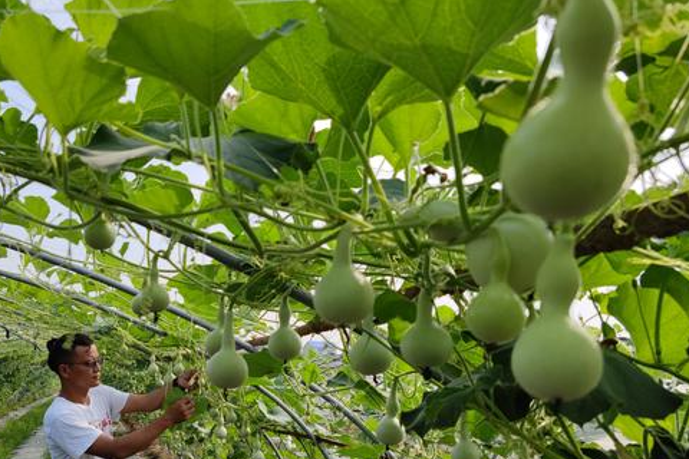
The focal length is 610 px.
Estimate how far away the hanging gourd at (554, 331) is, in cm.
32.7
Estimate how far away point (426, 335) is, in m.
0.62
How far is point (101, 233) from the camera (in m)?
0.89
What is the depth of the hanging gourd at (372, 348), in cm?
74.1
